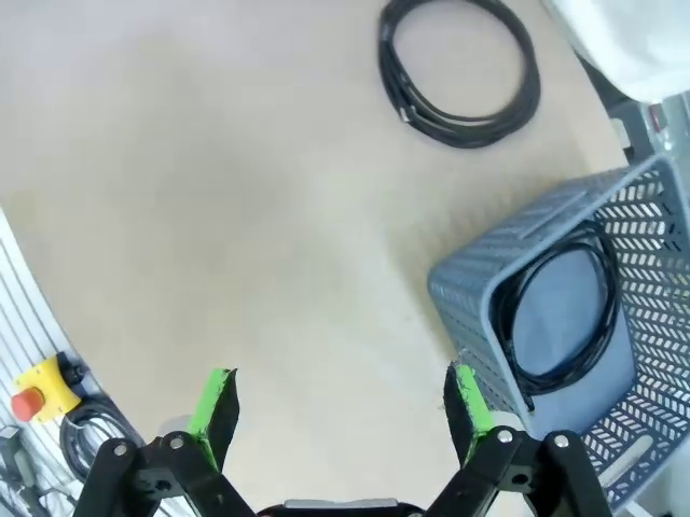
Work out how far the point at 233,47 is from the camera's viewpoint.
Depth: 11.5 inches.
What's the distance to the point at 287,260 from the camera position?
About 12.5 inches.
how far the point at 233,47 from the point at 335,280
Around 8.8 inches.
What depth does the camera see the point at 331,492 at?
13.7 inches, roughly.
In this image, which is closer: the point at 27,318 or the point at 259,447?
That would be the point at 259,447.
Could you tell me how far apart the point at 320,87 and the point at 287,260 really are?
About 5.9 inches apart.
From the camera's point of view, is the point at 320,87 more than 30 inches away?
No.
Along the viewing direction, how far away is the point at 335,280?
Maybe 12.8 inches.
